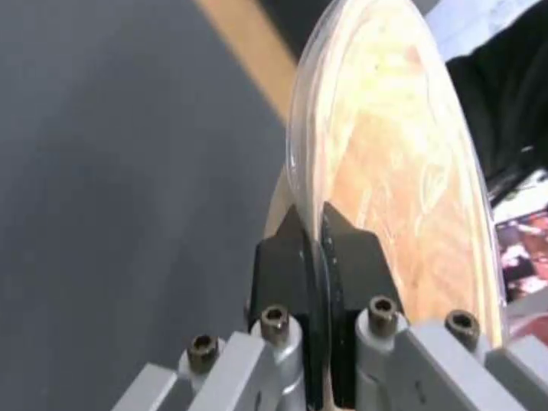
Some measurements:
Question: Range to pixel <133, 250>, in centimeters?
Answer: Its depth is about 20.2 cm.

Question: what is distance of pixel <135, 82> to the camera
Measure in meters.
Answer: About 0.250 m from the camera.

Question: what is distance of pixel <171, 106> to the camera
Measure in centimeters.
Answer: Close to 27.5 cm.

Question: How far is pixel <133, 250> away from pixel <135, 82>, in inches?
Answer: 3.7 in or so.

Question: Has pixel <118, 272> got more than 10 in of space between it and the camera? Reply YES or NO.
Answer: NO

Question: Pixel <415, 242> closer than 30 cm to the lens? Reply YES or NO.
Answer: YES

